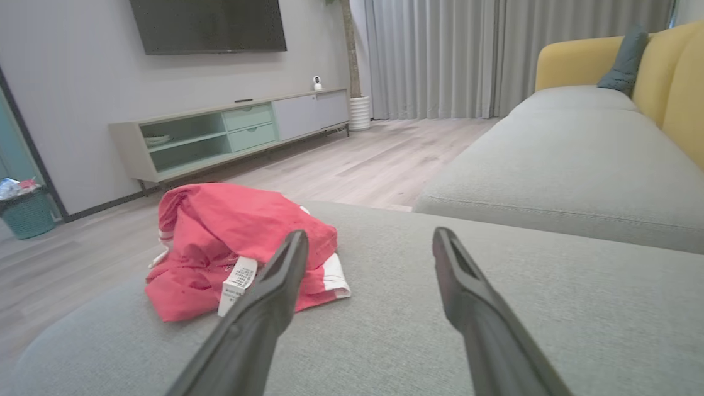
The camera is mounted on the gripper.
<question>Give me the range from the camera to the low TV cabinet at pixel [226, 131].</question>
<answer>About 2257 millimeters from the camera.</answer>
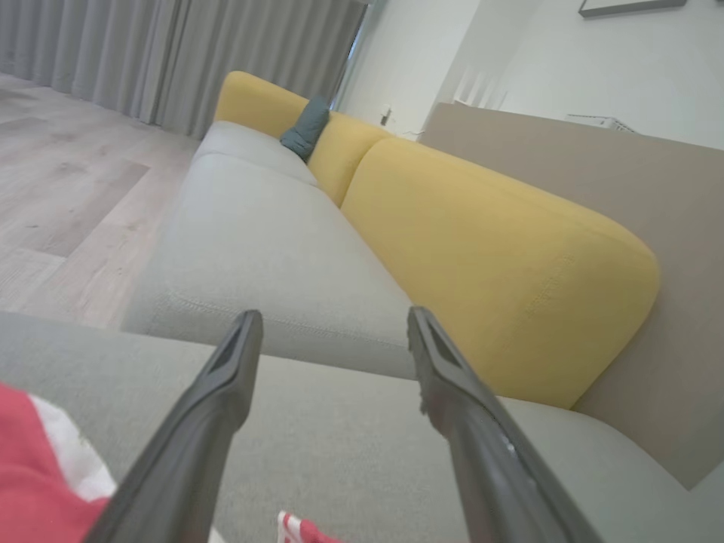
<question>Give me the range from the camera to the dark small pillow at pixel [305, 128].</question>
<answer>About 2297 millimeters from the camera.</answer>
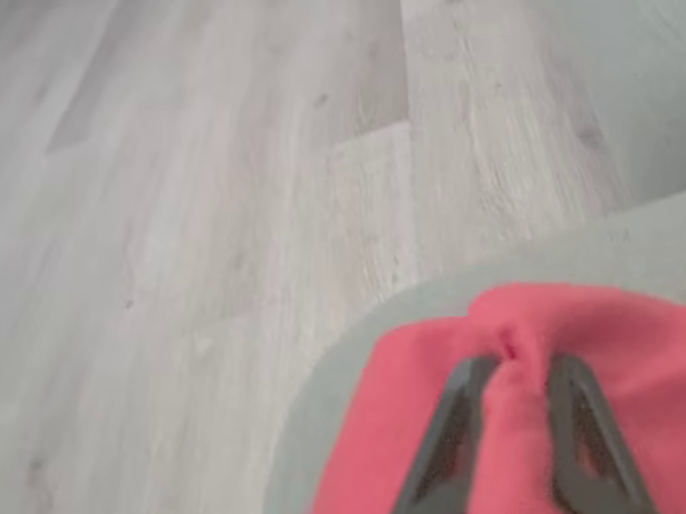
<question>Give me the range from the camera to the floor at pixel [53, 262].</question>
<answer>About 1333 millimeters from the camera.</answer>
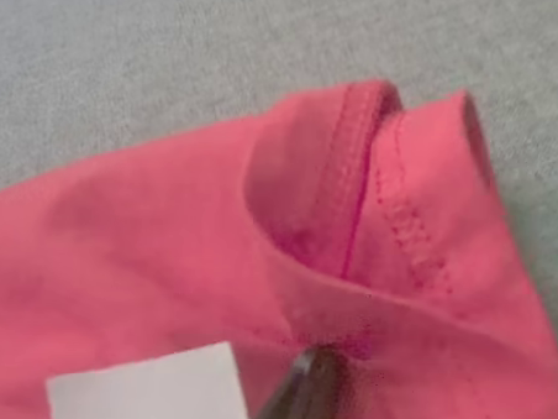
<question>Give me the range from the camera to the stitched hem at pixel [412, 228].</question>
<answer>About 103 millimeters from the camera.</answer>
